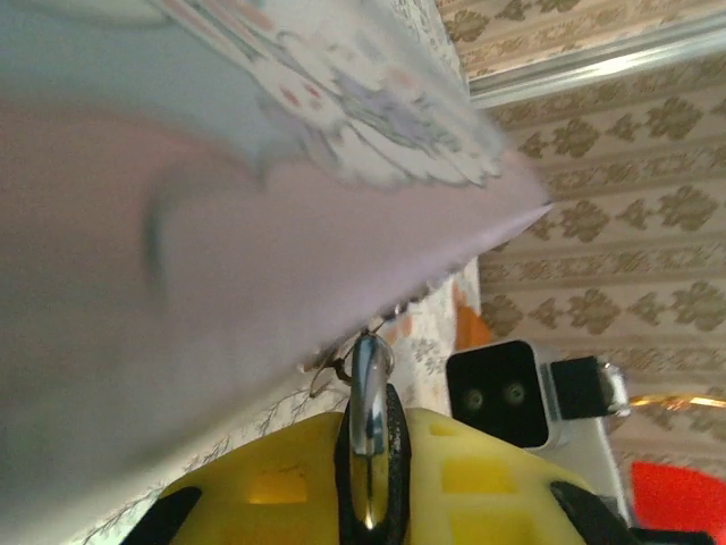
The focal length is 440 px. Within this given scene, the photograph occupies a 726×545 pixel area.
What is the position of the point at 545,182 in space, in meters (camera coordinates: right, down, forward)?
(0.292, -0.149, 0.722)

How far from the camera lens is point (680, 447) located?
577 mm

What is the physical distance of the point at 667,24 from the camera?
2.113ft

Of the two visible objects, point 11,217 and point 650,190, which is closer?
point 11,217

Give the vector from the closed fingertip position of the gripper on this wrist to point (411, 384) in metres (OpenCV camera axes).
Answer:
(0.038, 0.066, 0.304)

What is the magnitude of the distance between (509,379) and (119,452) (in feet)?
0.488

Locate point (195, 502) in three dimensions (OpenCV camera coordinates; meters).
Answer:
(-0.024, 0.032, 0.061)

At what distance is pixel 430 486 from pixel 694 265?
70.4 centimetres

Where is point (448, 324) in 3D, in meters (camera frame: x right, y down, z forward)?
(0.096, 0.060, 0.520)

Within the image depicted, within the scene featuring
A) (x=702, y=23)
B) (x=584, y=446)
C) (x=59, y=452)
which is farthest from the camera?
(x=702, y=23)

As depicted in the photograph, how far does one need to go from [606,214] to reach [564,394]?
1.938 feet

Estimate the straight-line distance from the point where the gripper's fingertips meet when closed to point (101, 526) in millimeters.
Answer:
112

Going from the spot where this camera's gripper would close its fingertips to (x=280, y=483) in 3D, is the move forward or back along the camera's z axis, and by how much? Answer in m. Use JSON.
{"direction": "back", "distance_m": 0.022}

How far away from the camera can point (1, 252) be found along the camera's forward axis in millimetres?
63

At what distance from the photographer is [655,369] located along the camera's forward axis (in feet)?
1.990

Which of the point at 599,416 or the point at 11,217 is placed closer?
the point at 11,217

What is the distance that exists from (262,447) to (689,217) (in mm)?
730

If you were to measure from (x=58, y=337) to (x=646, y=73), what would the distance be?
844 mm

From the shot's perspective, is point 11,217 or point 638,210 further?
point 638,210

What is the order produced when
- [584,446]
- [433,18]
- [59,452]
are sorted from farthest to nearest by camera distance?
[433,18] > [584,446] > [59,452]

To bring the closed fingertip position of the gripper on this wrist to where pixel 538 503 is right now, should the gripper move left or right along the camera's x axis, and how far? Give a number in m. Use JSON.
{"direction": "right", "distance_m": 0.021}

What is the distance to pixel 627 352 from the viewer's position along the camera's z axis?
0.626 metres

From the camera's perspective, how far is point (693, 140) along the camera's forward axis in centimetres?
63.4

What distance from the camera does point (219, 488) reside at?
0.064 meters

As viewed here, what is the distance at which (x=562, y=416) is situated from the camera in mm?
170

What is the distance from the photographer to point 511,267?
0.724 meters
